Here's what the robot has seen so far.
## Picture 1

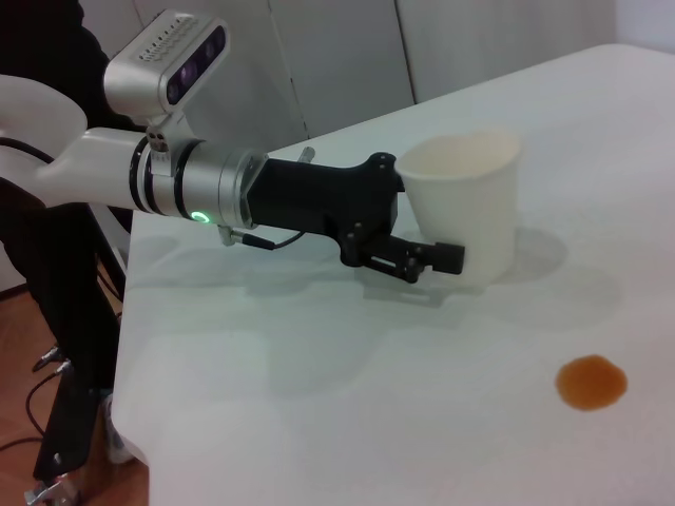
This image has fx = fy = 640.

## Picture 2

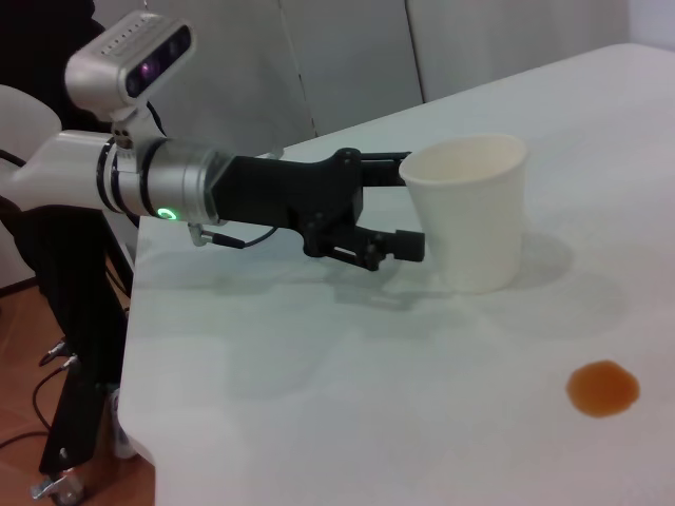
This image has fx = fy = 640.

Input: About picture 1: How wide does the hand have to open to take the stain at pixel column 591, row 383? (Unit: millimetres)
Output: Looks like 33 millimetres.
